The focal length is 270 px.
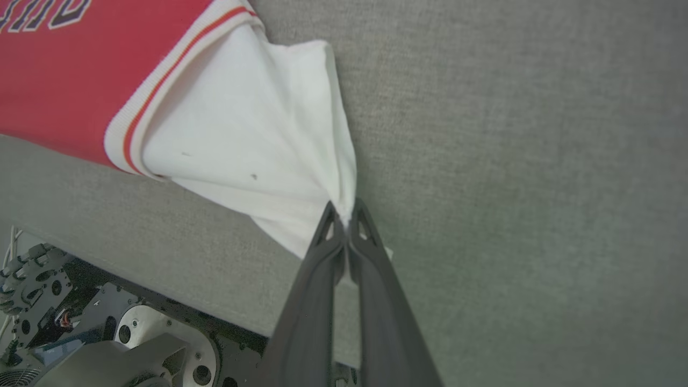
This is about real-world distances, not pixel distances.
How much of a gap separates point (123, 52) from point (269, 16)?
8.6cm

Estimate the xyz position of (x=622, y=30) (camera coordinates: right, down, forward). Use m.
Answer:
(0.119, -0.068, 0.102)

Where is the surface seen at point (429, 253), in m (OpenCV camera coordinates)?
(0.039, 0.028, 0.117)

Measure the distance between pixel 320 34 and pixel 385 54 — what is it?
0.034 metres

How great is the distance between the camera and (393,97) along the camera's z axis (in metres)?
0.119

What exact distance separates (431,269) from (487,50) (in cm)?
9.9

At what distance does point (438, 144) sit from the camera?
114 mm

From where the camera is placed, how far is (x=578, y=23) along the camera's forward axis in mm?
103

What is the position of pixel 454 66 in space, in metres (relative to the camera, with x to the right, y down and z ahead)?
(0.049, -0.055, 0.114)

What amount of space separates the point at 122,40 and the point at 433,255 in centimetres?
20.0

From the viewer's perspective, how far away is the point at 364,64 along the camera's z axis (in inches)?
4.81

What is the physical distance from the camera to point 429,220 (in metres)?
0.117

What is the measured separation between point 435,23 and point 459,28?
0.43 inches

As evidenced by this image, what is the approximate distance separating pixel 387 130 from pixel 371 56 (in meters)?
0.036

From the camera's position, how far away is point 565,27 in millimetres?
105

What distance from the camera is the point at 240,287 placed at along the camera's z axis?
0.451 feet

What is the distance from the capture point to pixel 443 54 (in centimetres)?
11.5

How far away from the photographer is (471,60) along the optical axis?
112mm
